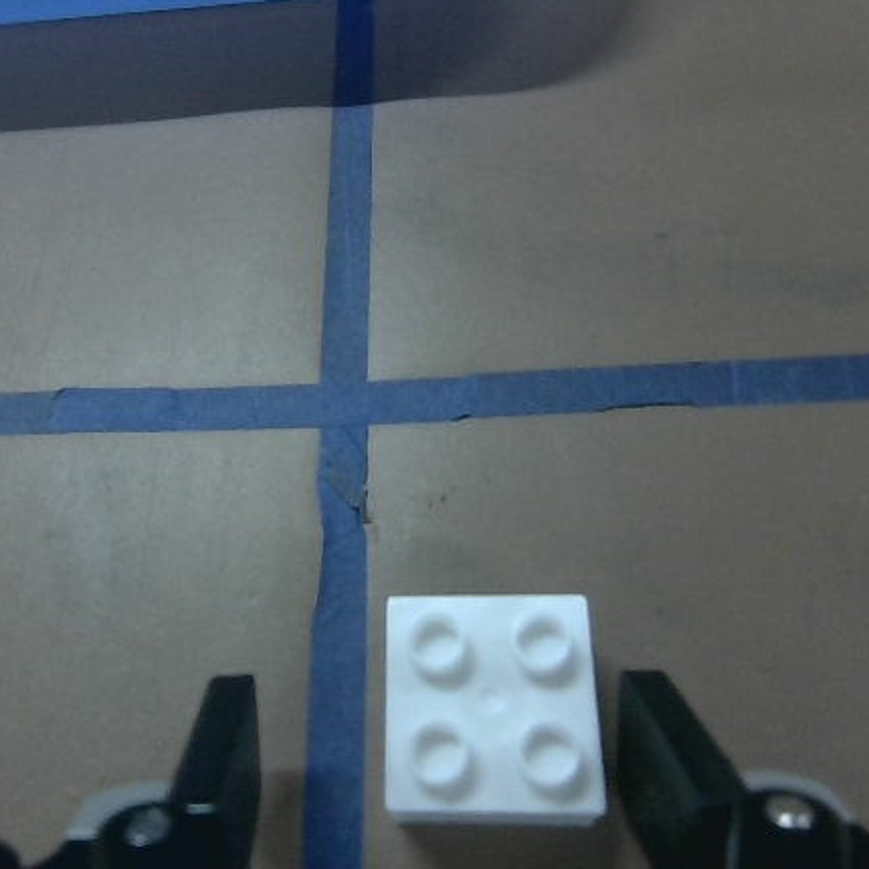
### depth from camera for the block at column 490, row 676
14.4 centimetres or so.

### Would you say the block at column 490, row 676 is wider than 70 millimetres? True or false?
false

